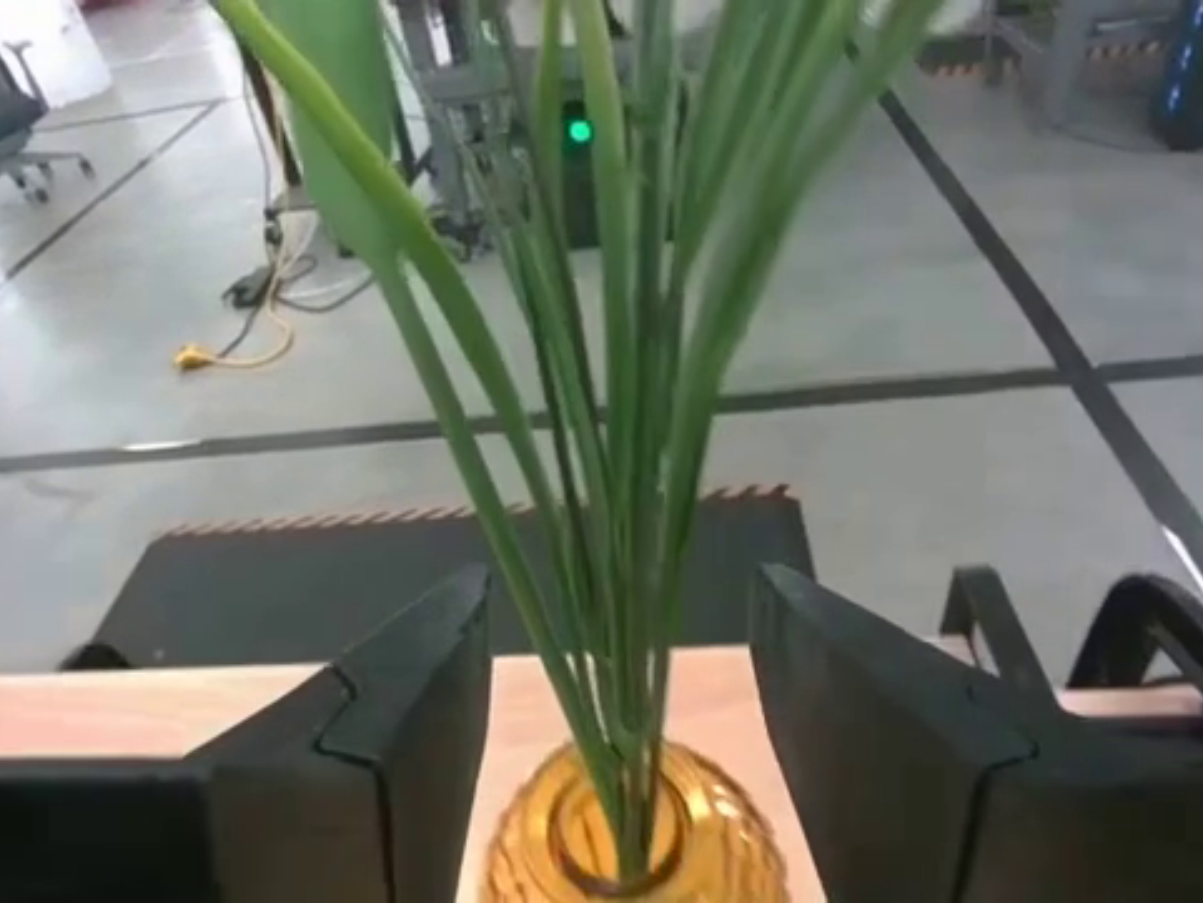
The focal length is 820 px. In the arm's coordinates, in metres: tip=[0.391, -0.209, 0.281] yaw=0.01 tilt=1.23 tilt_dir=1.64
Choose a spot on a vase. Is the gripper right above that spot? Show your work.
Vase: at (552, 849)
Where the gripper would land: (647, 737)
Gap right in the picture ≈ -0.021 m
Gap up in the picture ≈ -0.001 m
Picture right, in the arm's axes = (cos(yaw), sin(yaw)) = (cos(0.01), sin(0.01)) = (1.000, 0.010)
Picture up, in the arm's axes = (-sin(yaw), cos(yaw)) = (-0.010, 1.000)
Move = gap right * picture right + gap up * picture up = -0.021 * (1.000, 0.010) + (-0.001) * (-0.010, 1.000) = (-0.021, -0.001) m
New position = tip + move = (0.391, -0.209) + (-0.021, -0.001) = (0.370, -0.210) m
Length of the move = sqrt((-0.021)^2 + (-0.001)^2) = 0.021 m
Lined up (within 0.02 m)? 0.021 >= 0.02, so no
